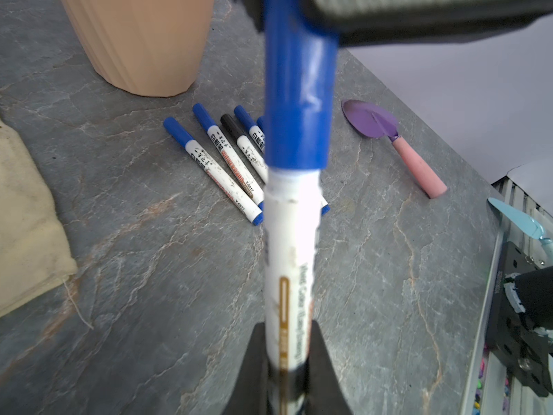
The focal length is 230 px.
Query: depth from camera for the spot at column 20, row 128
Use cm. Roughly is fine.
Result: 19 cm
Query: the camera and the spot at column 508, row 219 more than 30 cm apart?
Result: Yes
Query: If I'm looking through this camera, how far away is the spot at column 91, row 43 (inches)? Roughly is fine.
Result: 8 in
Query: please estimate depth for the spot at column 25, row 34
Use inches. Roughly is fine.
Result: 9 in
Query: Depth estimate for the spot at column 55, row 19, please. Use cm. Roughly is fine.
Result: 26 cm
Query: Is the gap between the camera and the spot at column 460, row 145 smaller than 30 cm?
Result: No
